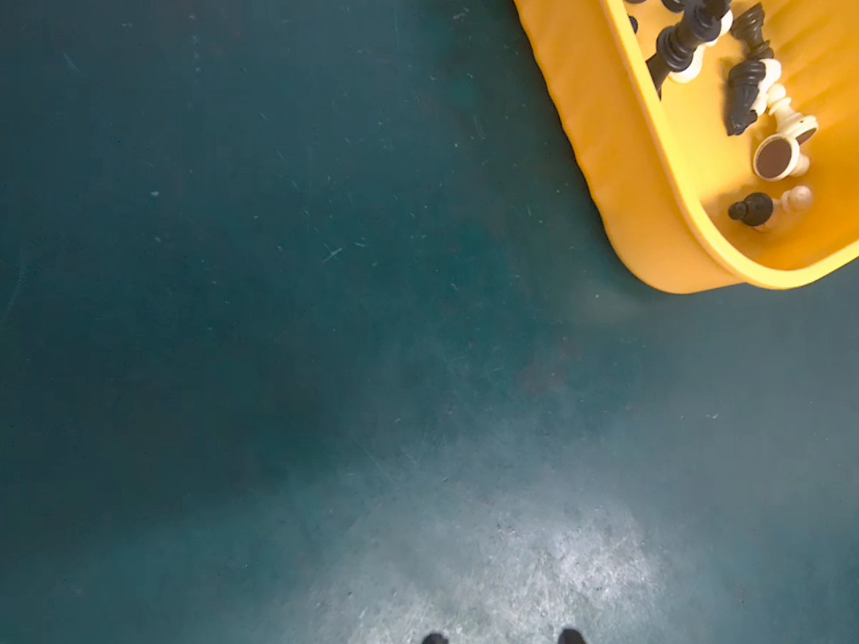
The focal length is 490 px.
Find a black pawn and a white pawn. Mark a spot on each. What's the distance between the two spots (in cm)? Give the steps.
Black pawn: at (755, 209), depth ≈ 24.5 cm
White pawn: at (798, 124), depth ≈ 25.1 cm
Offset in the image plane ≈ 5.0 cm
Depth offset = 25.1 − 24.5 = 0.6 cm
Distance = √(offset in the image plane² + depth offset²) = √(5.0² + 0.6²) = 5.0 cm
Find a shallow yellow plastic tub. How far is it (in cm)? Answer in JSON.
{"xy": [668, 173], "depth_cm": 16.6}
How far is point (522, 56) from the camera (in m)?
0.22
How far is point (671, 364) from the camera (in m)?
0.24
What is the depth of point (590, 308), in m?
0.22
